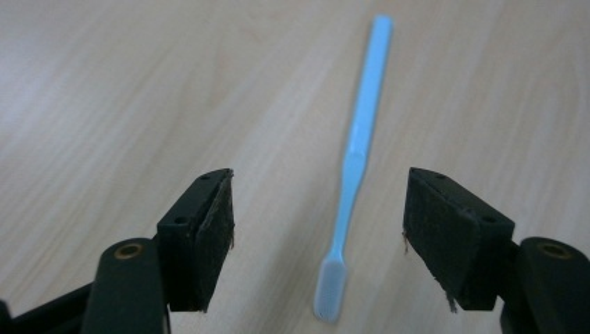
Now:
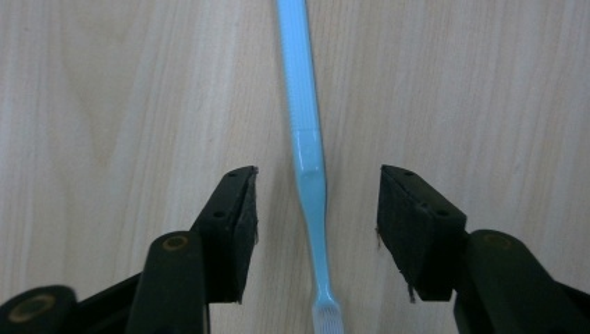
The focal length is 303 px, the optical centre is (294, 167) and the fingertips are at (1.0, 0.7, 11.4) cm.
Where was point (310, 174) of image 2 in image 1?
[356, 155]
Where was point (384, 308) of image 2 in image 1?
[383, 289]
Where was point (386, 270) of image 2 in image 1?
[395, 256]
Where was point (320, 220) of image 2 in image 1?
[352, 192]
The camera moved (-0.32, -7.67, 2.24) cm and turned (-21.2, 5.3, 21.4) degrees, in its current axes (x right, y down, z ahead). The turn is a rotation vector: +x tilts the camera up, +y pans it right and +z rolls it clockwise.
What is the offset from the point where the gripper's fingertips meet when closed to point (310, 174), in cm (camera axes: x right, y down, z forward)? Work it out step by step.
In image 1: (356, 155)
Lens distortion: small
With the camera's turn undone = (356, 155) rotated by (21.2, -5.3, -21.4) degrees = (301, 20)
Parallax in y = 20 - 174 = -154 px
Pixels from centre = 20 - 167 = -147 px
Depth = (focal length × move down - pixels from centre × move ahead) / parallax = (303 × (-7.67) - (-147) × 2.24) / (-154) = (-2324.01 - (-329.28)) / (-154) = -1994.73 / (-154) = 13.0 cm
Right of the camera = (x - centre x) × depth / focal length = (310 - 294) × 13.0 / 303 = 0.7 cm
Down from the camera = (y - centre y) × depth / focal length = (174 - 167) × 13.0 / 303 = 0.3 cm
From the fingertips = (right, down, depth) - fingertips = (0.7, 0.3, 13.0) - (1.0, 0.7, 11.4) = (-0.3, -0.4, 1.6) cm
Between the fingers? no
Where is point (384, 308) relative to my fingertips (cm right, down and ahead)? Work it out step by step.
In image 1: (383, 289)
Lens distortion: small
With the camera's turn undone = (383, 289) rotated by (21.2, -5.3, -21.4) degrees = (365, 140)
Parallax in y = 140 - 308 = -168 px
Pixels from centre = 140 - 167 = -27 px
Depth = (focal length × move down - pixels from centre × move ahead) / parallax = (303 × (-7.67) - (-27) × 2.24) / (-168) = (-2324.01 - (-60.48)) / (-168) = -2263.53 / (-168) = 13.5 cm
Right of the camera = (x - centre x) × depth / focal length = (384 - 294) × 13.5 / 303 = 4.0 cm
Down from the camera = (y - centre y) × depth / focal length = (308 - 167) × 13.5 / 303 = 6.3 cm
From the fingertips = (right, down, depth) - fingertips = (4.0, 6.3, 13.5) - (1.0, 0.7, 11.4) = (3.0, 5.6, 2.1) cm
Between the fingers? no
